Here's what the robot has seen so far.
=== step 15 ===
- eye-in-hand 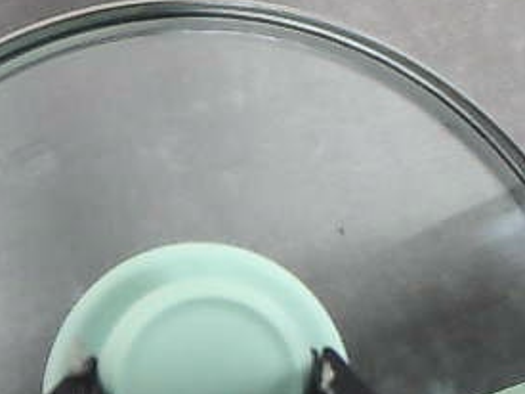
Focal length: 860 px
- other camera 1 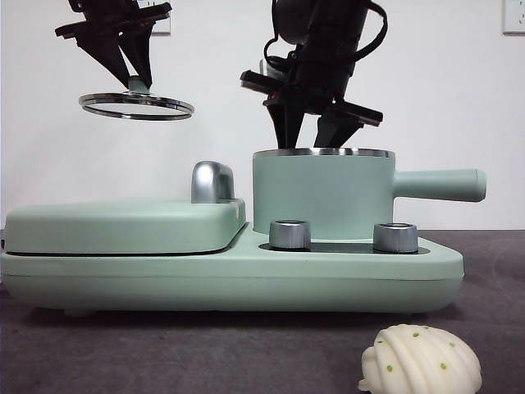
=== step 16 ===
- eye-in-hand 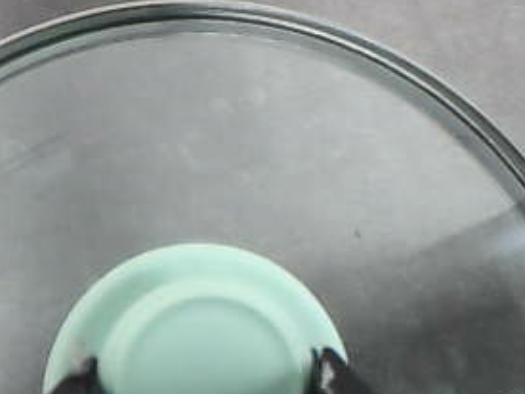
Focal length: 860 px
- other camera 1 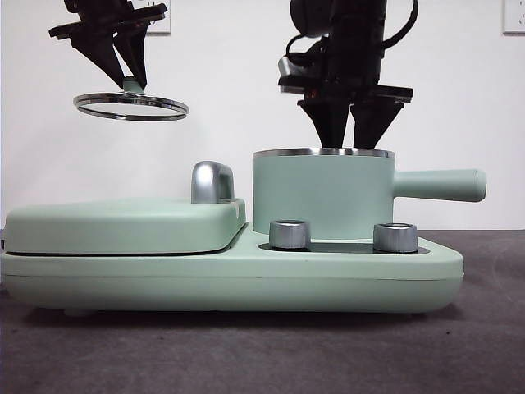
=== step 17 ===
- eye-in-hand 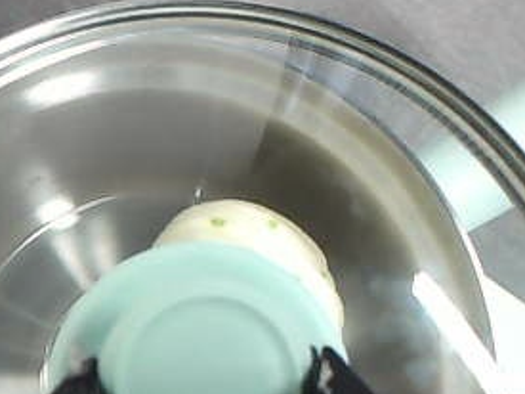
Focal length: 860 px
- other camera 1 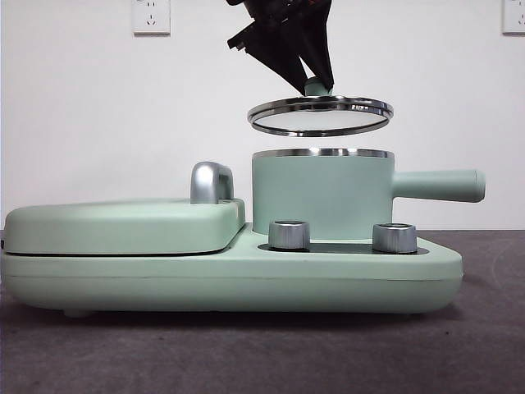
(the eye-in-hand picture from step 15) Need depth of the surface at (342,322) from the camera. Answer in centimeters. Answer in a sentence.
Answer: The depth of the surface at (342,322) is 38.5 cm.
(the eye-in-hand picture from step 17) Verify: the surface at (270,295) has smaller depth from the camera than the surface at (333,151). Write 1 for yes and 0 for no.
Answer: 1
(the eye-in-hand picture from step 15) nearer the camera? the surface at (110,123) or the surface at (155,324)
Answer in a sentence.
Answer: When the surface at (110,123) and the surface at (155,324) are compared by distance to the camera, the closer is the surface at (155,324).
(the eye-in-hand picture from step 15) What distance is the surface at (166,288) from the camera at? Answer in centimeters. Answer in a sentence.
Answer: The surface at (166,288) lies at roughly 11.5 cm from the camera.
